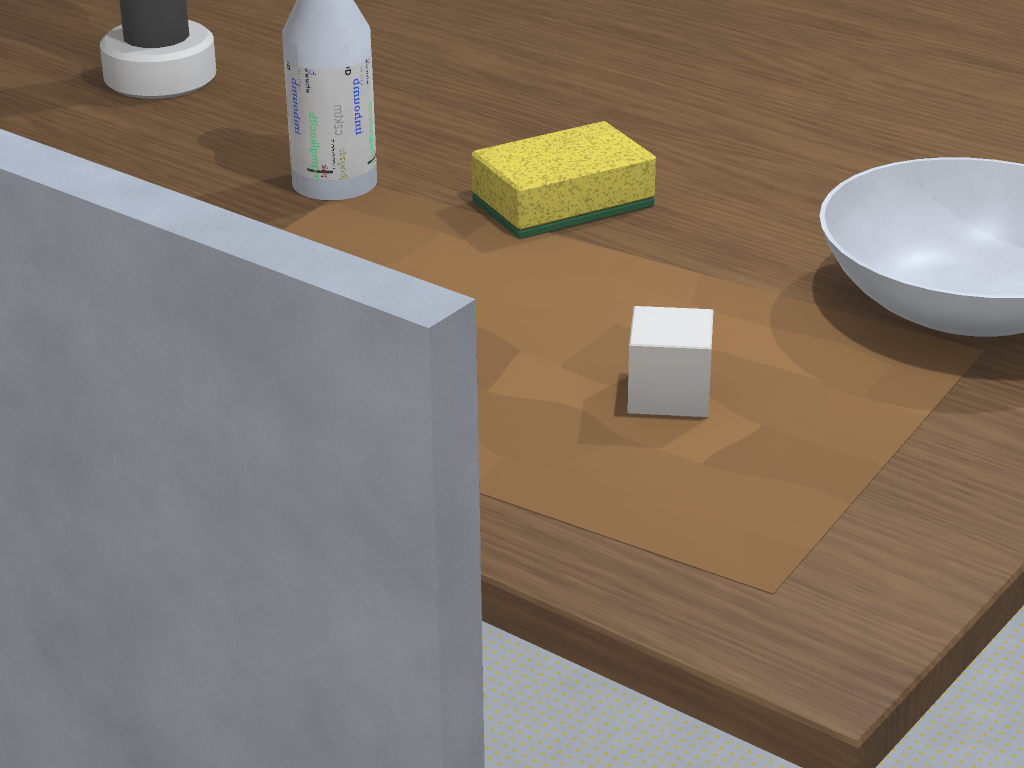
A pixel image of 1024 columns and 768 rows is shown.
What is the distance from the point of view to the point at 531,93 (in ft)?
5.213

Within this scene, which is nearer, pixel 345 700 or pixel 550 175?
pixel 345 700

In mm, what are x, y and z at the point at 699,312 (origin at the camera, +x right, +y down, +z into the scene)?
(106, -41, 1196)

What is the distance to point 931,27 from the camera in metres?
1.699

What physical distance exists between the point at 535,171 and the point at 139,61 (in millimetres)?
362

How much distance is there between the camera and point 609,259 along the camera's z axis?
1.352m

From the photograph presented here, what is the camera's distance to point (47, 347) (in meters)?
0.666

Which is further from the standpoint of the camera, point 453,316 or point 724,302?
point 724,302

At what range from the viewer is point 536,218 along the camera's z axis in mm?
1375

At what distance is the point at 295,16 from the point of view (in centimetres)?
138.2

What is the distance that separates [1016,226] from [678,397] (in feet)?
0.984

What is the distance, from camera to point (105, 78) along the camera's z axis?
159.9cm

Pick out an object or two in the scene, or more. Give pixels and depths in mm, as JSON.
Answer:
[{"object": "block", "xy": [670, 361], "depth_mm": 1168}]

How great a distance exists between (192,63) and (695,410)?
0.584 metres

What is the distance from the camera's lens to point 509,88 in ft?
5.241

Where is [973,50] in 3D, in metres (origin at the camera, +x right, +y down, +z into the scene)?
(0.363, -0.262, 1.656)

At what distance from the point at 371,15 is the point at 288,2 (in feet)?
0.256

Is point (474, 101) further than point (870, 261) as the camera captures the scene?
Yes
